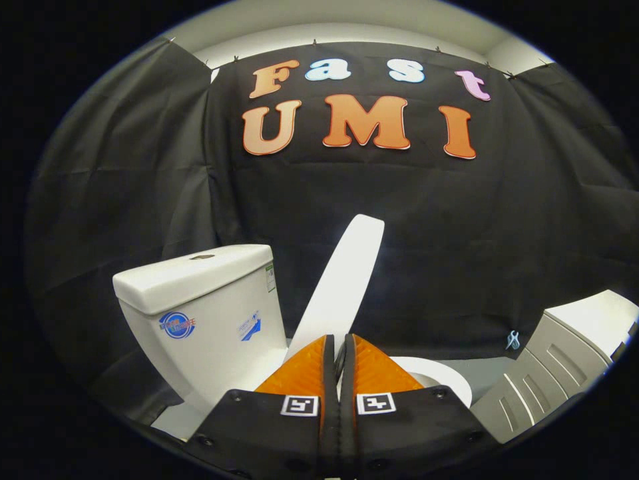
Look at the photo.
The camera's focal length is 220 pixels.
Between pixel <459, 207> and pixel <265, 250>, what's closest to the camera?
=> Pixel <265, 250>
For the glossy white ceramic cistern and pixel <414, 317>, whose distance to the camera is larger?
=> Pixel <414, 317>
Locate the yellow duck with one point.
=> I don't see a yellow duck.
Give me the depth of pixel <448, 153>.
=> 81.0 centimetres
